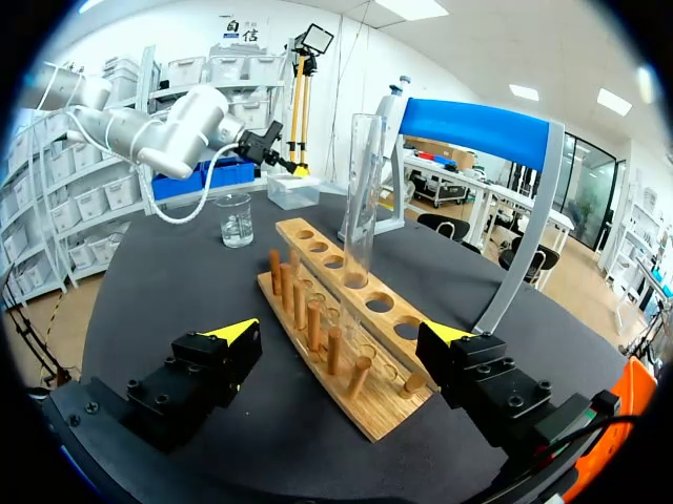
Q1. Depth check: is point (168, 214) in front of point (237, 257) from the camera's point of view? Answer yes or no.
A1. no

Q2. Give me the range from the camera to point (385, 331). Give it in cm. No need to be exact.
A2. around 13 cm

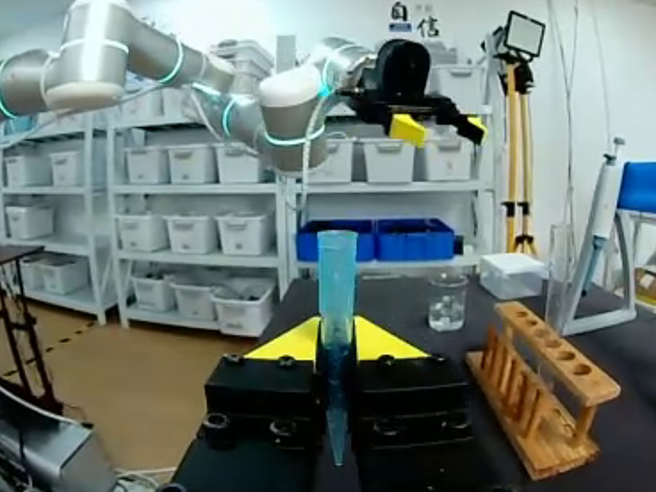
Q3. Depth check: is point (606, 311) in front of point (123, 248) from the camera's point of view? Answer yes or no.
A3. yes

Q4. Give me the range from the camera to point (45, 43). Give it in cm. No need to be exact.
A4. around 249 cm

